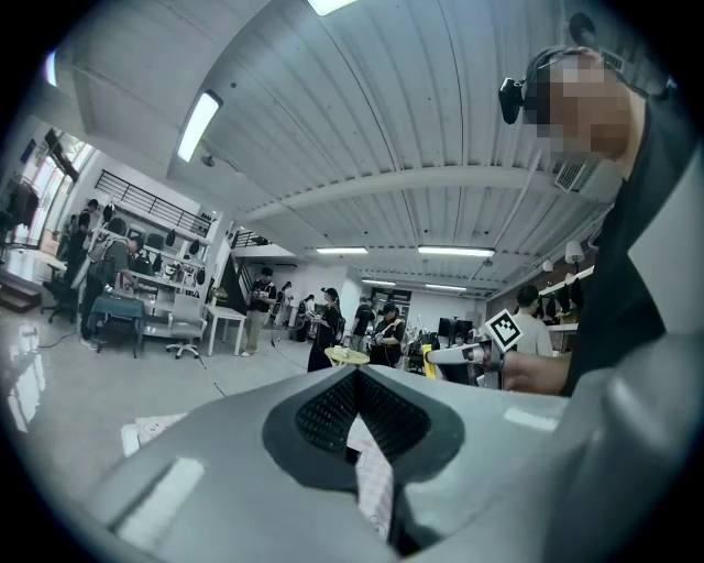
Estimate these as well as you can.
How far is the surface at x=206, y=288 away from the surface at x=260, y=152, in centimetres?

roughly 256.3 centimetres

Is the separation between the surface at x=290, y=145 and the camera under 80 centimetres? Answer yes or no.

no

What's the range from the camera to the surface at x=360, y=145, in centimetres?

Estimated at 143.8 centimetres.

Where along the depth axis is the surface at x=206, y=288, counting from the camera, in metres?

Close to 2.551 metres.

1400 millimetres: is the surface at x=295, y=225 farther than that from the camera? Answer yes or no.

yes

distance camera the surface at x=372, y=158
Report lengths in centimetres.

Close to 158.0 centimetres.

